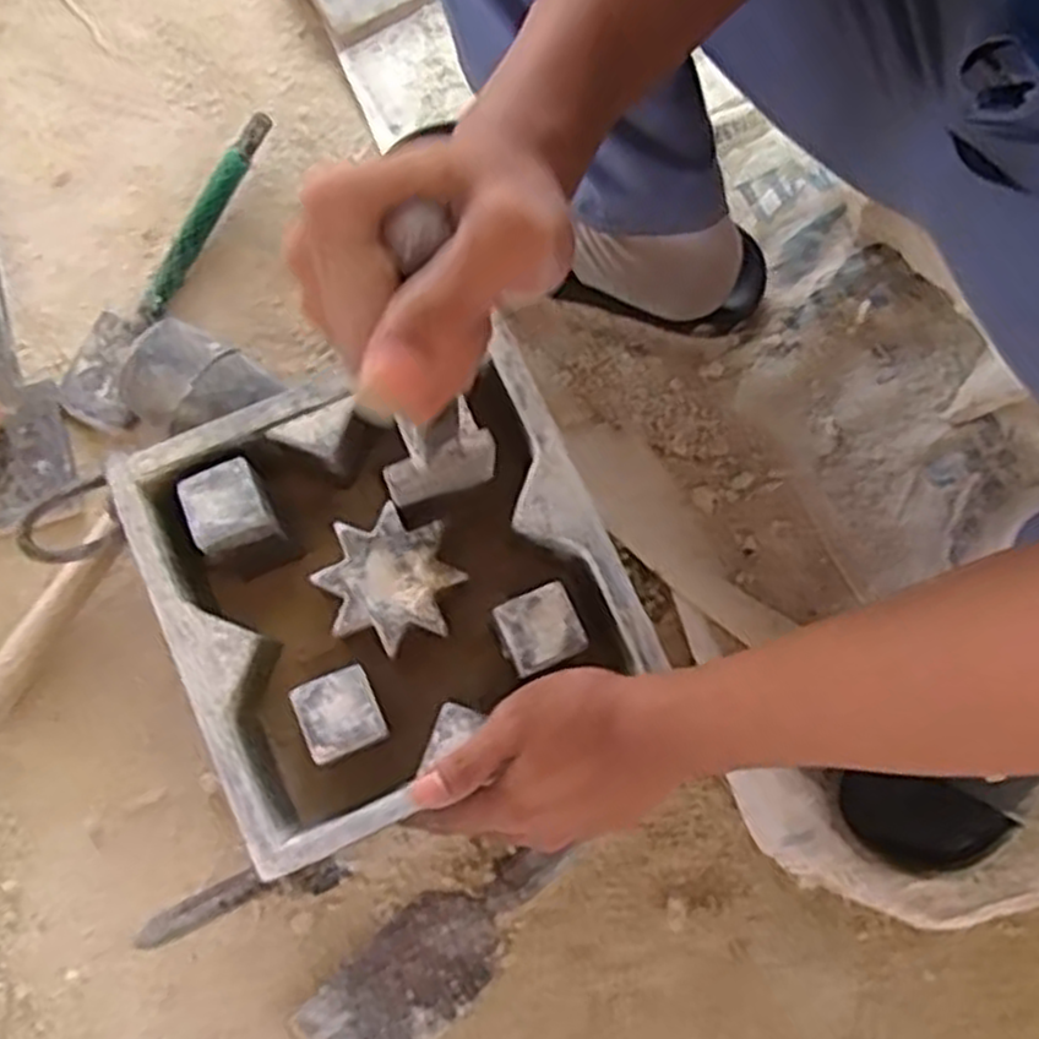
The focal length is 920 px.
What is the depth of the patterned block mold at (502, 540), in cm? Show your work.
Endpoints: (178, 679), (596, 508)
Physical span ≈ 25.0 cm
Span in the image = √((596 − 178)² + (679 − 508)²) = 452 px
Distance = focal length × physical span / span in the image = 920 × 25.0 / 452 = 50.9 cm
